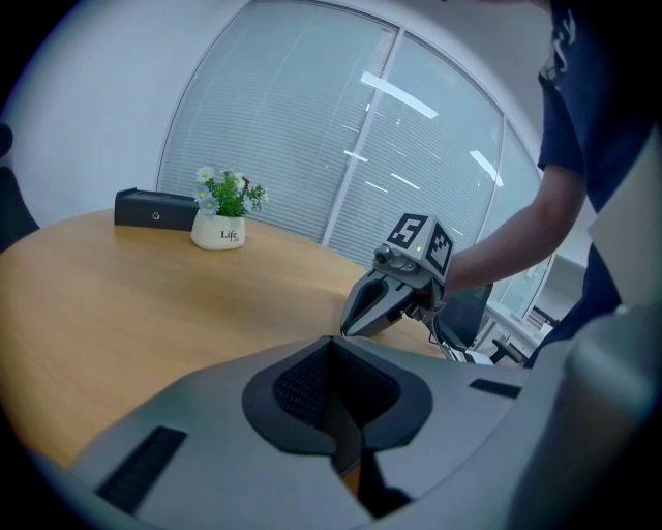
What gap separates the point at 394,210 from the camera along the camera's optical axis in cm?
81.3

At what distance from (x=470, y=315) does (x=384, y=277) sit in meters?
1.06

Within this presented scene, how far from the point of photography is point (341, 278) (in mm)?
408

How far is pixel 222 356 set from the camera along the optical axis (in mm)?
123

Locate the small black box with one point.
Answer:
(155, 210)

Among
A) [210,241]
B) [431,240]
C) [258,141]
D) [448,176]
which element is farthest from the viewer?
[448,176]

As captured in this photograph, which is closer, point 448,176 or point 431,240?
point 431,240

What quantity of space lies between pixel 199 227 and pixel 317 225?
0.59 meters

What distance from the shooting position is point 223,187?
259 mm

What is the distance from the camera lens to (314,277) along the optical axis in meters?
0.36

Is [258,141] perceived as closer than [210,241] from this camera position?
No

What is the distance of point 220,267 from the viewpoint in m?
0.26

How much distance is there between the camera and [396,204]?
80.2 centimetres

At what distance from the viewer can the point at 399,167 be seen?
73.2 centimetres

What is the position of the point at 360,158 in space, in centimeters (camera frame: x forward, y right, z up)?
(70.2, 15.6, 53.0)

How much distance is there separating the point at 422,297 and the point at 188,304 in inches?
12.33

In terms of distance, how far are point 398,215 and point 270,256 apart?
741 mm

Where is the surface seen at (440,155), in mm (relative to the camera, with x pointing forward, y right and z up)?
(719, 667, 649)
